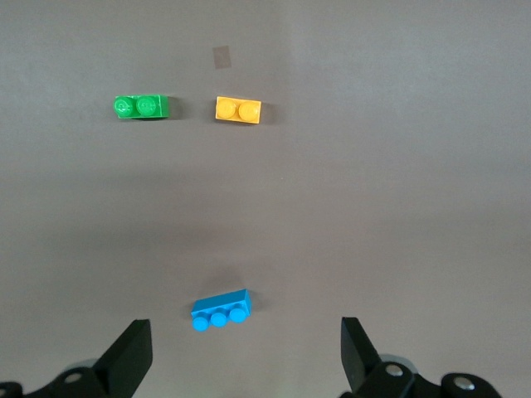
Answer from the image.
Question: If the end effector should aim straight at the green two-stud brick, what in-plane move is needed? Roughly is fine.
Answer: left: 16 cm, up: 17 cm

Question: I'm aiming for the block @ (216, 310): left or right from here?
Answer: left

Question: Going 50 cm along the direction the fingers point: short of the green two-stud brick still? (Y/N)
Answer: N

